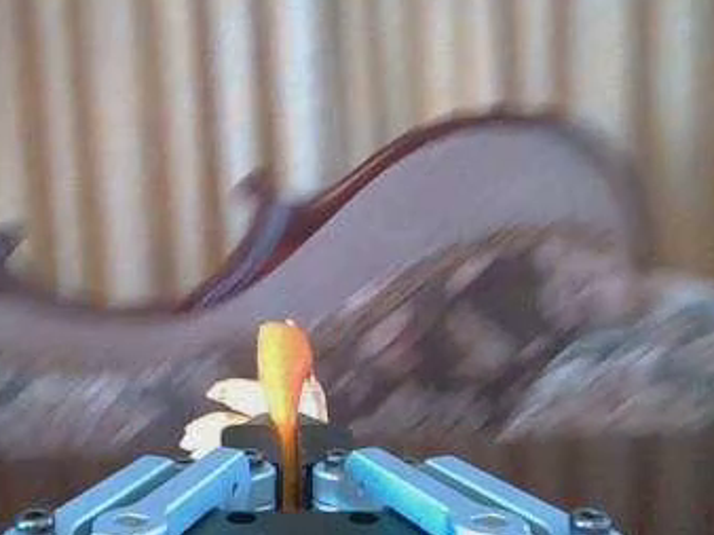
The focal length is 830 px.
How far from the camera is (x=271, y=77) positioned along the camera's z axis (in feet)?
7.21

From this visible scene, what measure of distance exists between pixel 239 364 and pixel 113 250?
83.9 centimetres

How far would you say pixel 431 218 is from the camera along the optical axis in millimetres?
1707

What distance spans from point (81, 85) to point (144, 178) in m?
0.31

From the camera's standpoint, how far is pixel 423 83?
230.9cm

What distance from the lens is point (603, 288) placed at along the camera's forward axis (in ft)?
4.96

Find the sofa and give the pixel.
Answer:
(419,246)

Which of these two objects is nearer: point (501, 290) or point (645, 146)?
point (501, 290)

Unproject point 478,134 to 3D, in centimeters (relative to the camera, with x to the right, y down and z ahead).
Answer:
(24.7, -27.7, 175.3)

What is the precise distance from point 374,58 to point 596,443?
72.69 inches

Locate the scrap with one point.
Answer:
(284, 375)

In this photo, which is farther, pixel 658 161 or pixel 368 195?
pixel 658 161

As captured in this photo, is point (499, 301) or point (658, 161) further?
point (658, 161)

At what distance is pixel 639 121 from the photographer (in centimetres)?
232.9

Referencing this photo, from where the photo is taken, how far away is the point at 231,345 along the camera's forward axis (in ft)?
5.42

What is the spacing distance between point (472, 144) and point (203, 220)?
852 millimetres

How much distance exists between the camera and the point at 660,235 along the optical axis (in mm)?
2344

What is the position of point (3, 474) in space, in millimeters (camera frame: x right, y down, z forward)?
(-239, 141, 535)

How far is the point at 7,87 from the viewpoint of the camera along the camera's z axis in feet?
7.16
